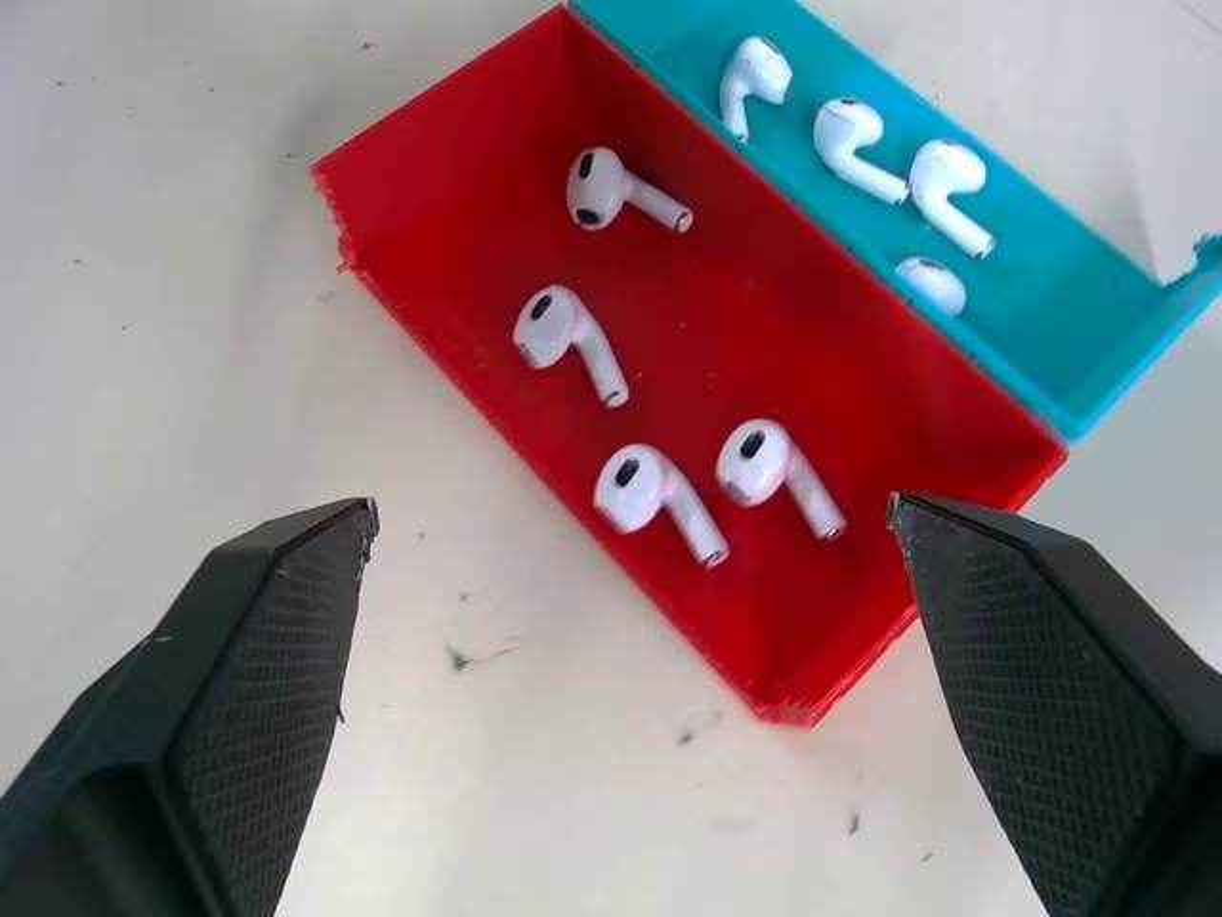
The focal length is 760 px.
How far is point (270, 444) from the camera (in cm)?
22.7
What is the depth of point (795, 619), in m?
0.204
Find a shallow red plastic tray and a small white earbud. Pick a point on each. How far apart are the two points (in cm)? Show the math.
Shallow red plastic tray: pixel (739, 319), depth ≈ 24.2 cm
Small white earbud: pixel (558, 323), depth ≈ 22.4 cm
Gap across the image ≈ 5.7 cm
Depth gap = 24.2 - 22.4 = 1.8 cm
Total distance = √(gap across the image² + depth gap²) = √(5.7² + 1.8²) = 6.0 cm
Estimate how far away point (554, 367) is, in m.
0.230
